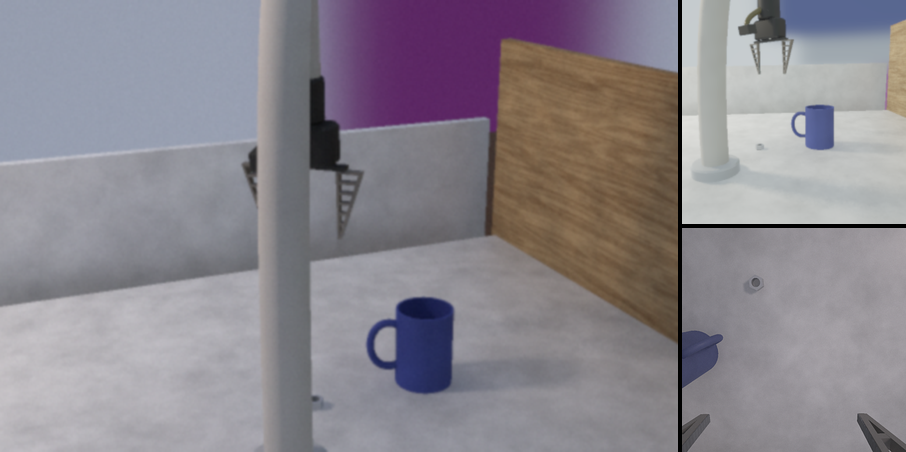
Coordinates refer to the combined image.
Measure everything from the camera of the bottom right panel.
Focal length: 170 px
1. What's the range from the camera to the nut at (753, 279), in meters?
The depth is 0.257 m.
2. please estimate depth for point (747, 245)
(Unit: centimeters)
It's 25.5 cm away.
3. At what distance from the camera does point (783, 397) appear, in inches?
11.6 in, roughly.
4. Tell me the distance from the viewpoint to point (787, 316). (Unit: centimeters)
Its depth is about 27.1 cm.
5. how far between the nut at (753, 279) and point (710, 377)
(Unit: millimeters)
I get 174 mm.
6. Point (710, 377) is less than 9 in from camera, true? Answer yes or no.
no
